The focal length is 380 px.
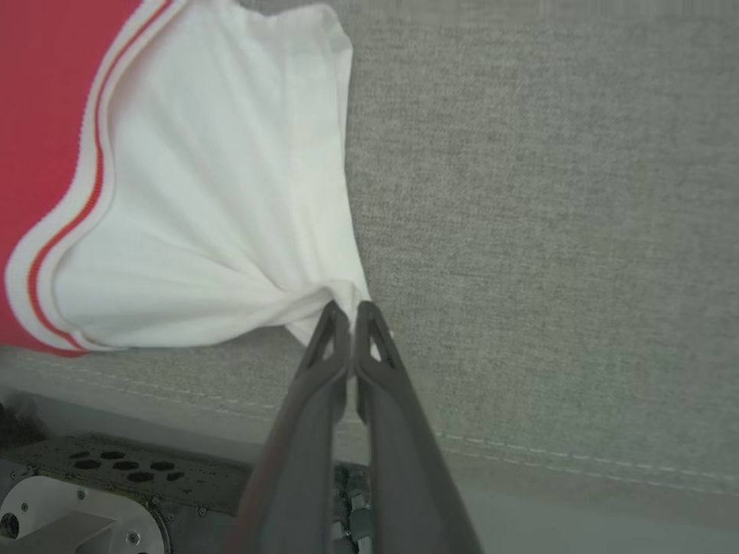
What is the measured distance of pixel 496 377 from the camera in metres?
0.127

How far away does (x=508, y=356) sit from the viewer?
0.126 metres

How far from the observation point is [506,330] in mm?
125

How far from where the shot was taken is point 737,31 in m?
0.110

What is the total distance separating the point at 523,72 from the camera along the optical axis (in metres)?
0.114

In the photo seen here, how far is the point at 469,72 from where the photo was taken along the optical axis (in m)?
0.116

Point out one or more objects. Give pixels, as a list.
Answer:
- bench (614, 193)

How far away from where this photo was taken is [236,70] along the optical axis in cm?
12.9
